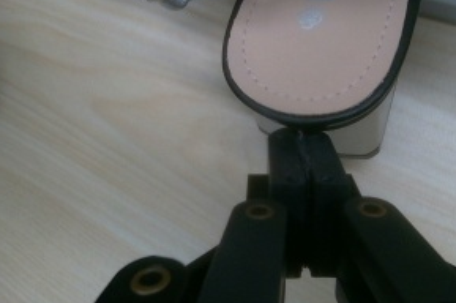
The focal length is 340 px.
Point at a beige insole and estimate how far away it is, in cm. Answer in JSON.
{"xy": [319, 21], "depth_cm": 8.8}
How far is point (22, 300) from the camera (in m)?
0.173
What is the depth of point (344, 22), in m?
0.086
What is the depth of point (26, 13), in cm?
19.9
